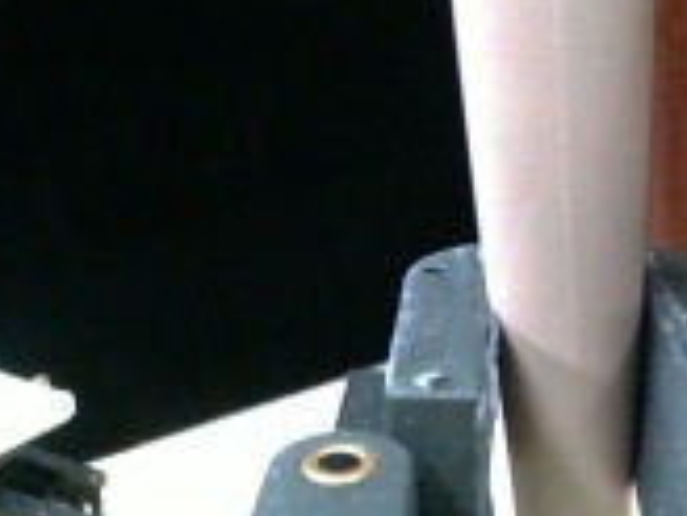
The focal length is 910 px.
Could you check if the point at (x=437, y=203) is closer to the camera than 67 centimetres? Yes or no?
no

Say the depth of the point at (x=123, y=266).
116.4 centimetres

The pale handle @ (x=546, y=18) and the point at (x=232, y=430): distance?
52.5 centimetres

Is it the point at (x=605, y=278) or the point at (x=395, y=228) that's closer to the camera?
the point at (x=605, y=278)

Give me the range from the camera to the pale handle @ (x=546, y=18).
6.8 centimetres

